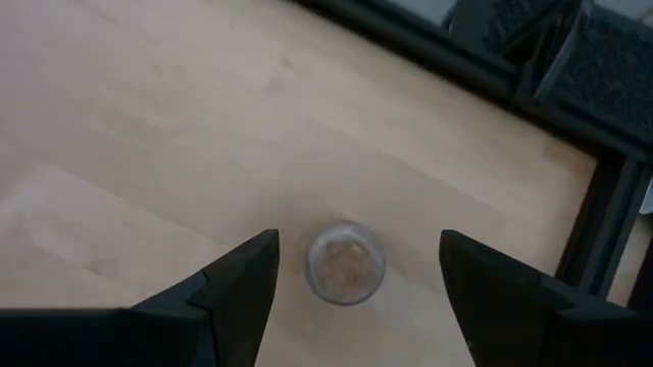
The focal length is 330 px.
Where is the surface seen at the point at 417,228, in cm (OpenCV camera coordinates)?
(5.8, 2.8, 21.3)

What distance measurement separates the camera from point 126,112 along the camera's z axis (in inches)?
8.00

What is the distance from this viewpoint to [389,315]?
20.8cm

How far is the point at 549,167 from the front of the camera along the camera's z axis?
0.224m

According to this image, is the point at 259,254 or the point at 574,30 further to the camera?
the point at 574,30

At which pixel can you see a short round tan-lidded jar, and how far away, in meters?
(347, 262), 0.154 meters

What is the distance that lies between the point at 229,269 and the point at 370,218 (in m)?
0.146

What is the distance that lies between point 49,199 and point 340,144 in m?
0.180

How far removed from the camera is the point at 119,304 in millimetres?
195

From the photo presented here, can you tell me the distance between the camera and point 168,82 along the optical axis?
20.7 centimetres

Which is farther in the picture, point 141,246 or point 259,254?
point 141,246

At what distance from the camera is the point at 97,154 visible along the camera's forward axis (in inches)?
7.87

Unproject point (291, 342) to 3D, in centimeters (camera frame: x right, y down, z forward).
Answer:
(-2.3, 9.7, 20.1)

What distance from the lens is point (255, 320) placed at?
8.2 centimetres

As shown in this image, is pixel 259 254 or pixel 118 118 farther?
pixel 118 118

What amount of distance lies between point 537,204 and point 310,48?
185mm

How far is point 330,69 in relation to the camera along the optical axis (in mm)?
216

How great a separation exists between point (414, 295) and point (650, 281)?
15.0 cm
